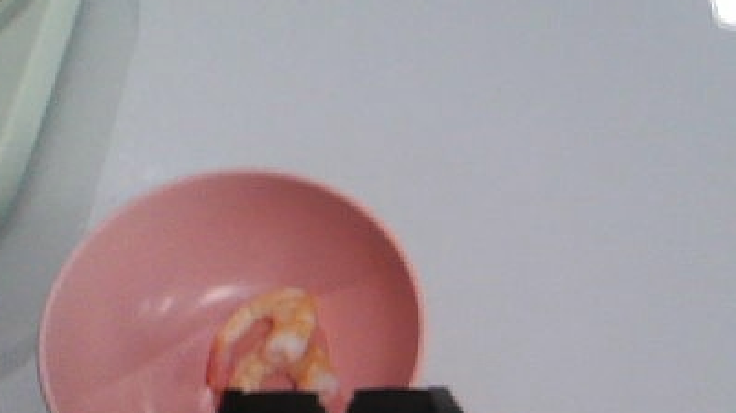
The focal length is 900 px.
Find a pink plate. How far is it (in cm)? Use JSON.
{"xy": [144, 294], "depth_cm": 35.9}
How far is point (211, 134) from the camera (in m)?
0.45
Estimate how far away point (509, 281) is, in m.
0.40
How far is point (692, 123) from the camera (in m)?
0.45
